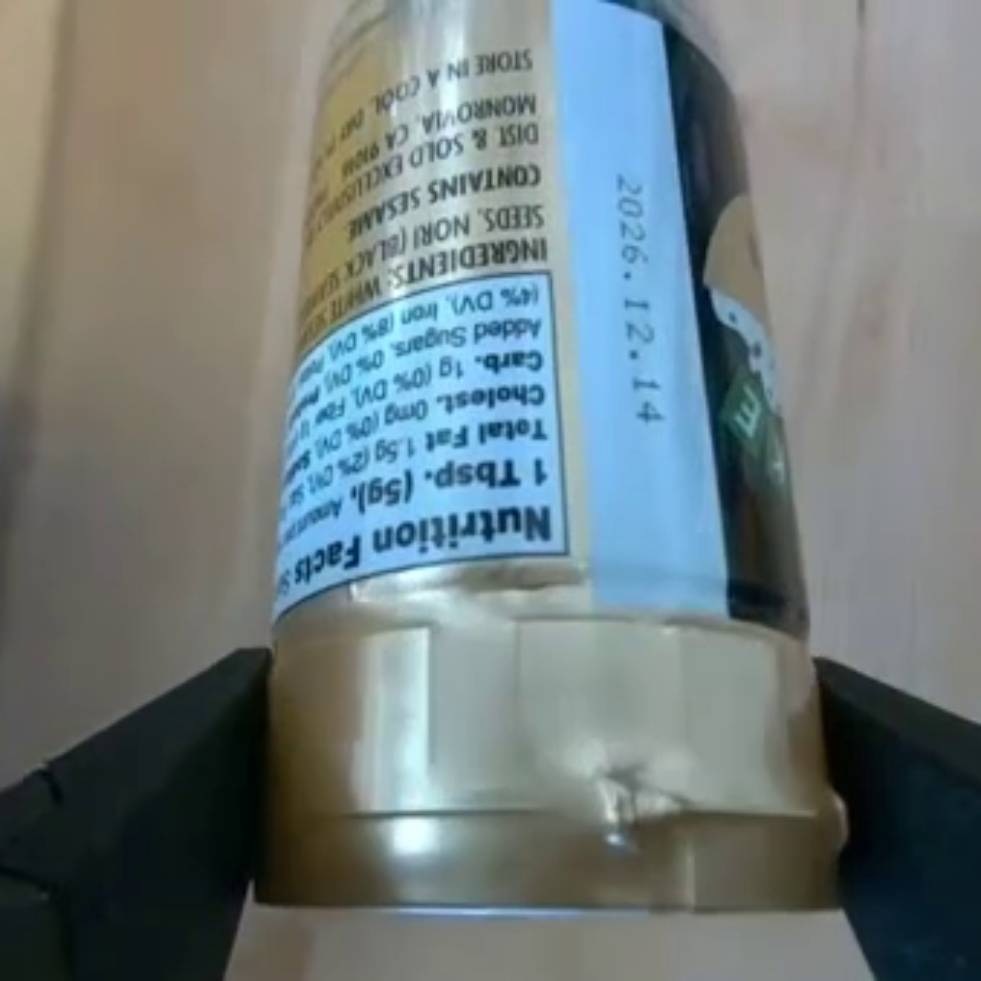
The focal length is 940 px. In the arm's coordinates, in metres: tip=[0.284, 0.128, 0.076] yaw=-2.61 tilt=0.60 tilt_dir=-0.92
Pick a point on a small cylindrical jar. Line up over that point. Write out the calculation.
Small cylindrical jar: pixel (533, 496)
Spot straight below the gripper: (533, 696)
Error right in the picture ≈ 0.000 m
Error up in the picture ≈ 0.016 m
Picture right, in the arm's axes = (cos(yaw), sin(yaw)) = (cos(-2.61), sin(-2.61)) = (-0.862, -0.507)
Picture up, in the arm's axes = (-sin(yaw), cos(yaw)) = (0.507, -0.862)
Move = error right × picture right + error up × picture up = 0.000 × (-0.862, -0.507) + 0.016 × (0.507, -0.862) = (0.008, -0.014) m
Target = tip + move = (0.284, 0.128) + (0.008, -0.014) = (0.292, 0.114) m
Distance to move = √(0.008² + (-0.014)²) = 0.016 m
Already lined up (within 0.02 m)? 0.016 < 0.02, so yes
